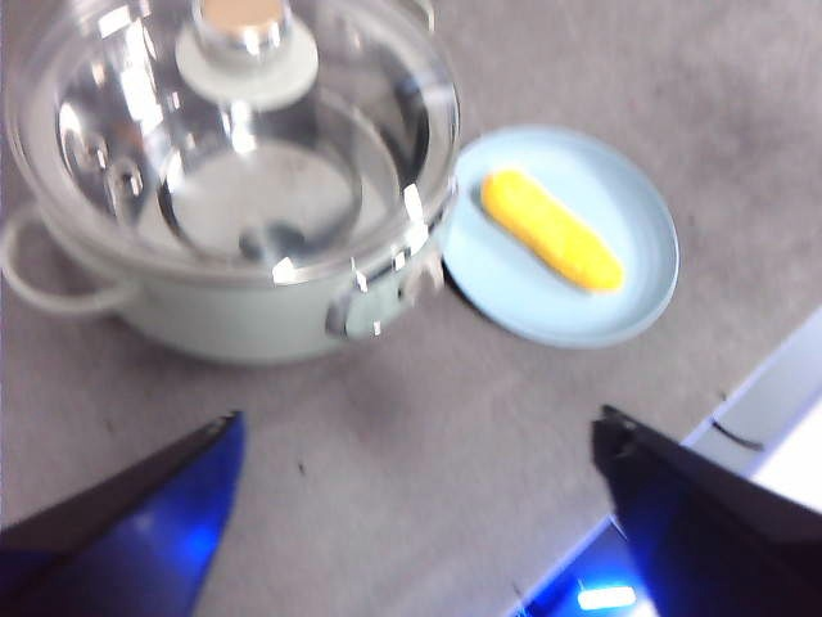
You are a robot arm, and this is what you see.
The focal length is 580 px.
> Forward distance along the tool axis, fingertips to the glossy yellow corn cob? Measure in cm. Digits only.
33.8
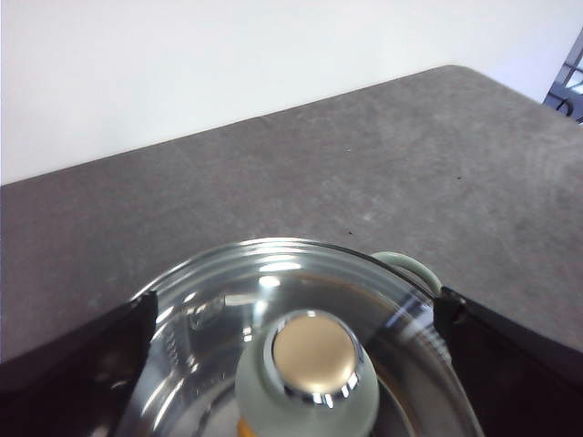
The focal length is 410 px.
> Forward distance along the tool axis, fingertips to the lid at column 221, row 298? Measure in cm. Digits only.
14.4
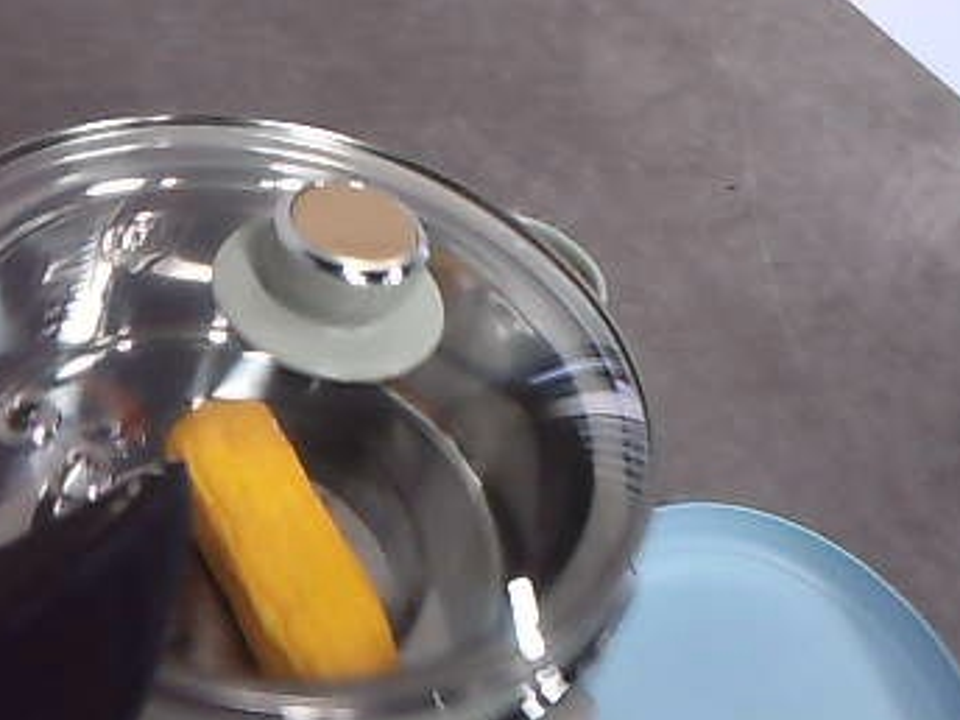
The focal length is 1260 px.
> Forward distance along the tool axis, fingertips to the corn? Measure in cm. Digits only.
22.9
